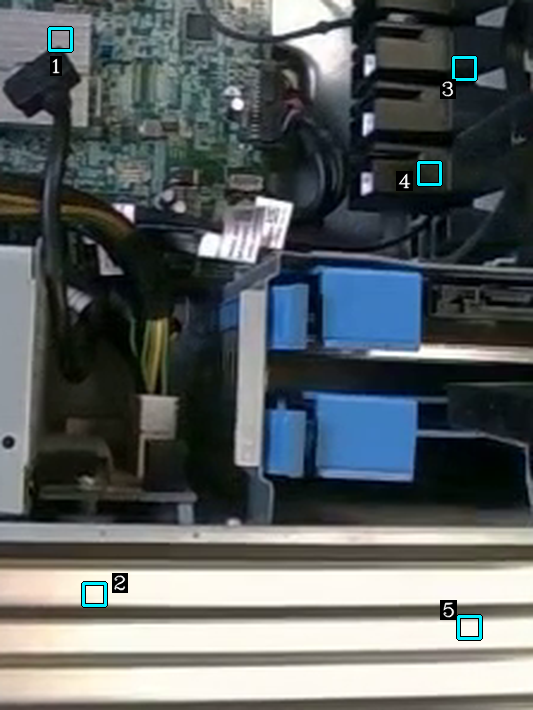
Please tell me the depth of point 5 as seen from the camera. 416 mm.
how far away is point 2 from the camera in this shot 383 mm.
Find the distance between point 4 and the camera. 317 mm.
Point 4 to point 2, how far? 212 mm.
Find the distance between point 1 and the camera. 356 mm.
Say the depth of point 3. 317 mm.
